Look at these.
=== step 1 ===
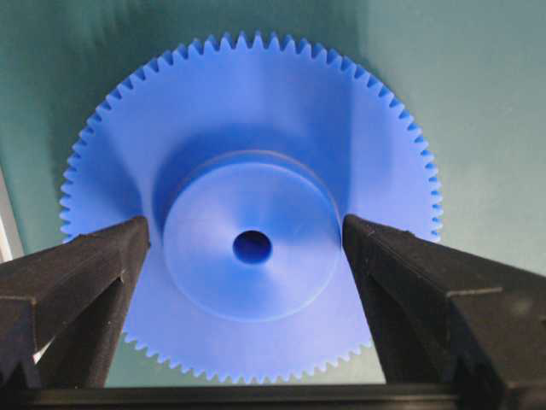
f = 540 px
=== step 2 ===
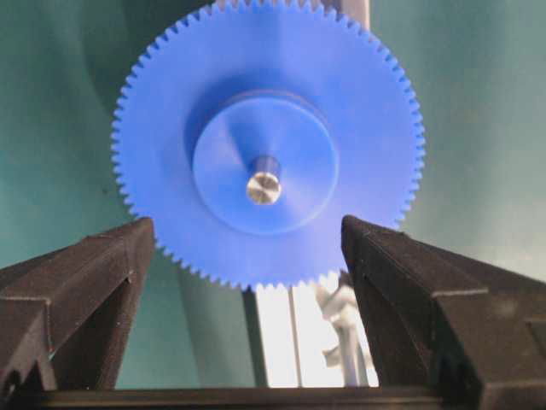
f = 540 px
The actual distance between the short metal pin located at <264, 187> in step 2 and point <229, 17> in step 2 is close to six centimetres.
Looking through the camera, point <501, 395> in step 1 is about eight centimetres away.
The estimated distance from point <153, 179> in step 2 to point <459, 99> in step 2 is fifteen centimetres.
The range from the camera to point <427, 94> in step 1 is eighteen centimetres.
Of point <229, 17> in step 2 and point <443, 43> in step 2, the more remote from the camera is point <443, 43> in step 2.
